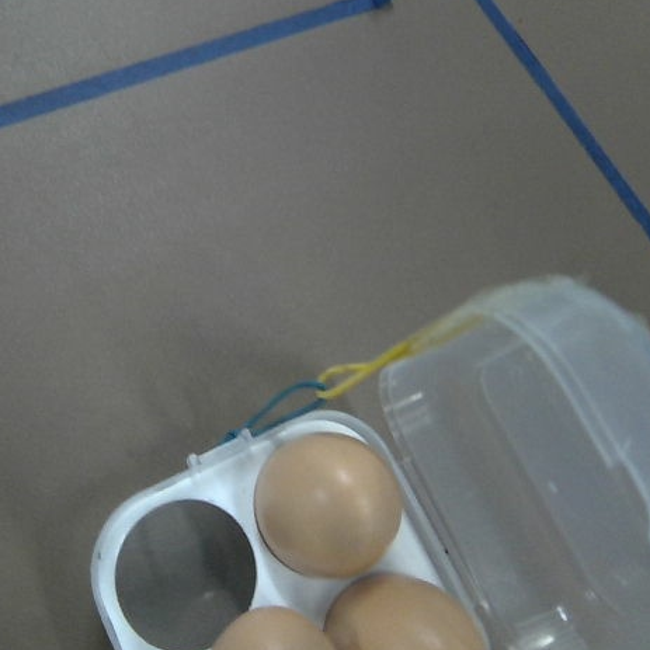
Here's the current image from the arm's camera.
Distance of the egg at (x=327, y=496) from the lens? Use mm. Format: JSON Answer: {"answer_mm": 186}
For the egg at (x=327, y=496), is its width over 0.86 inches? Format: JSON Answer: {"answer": true}
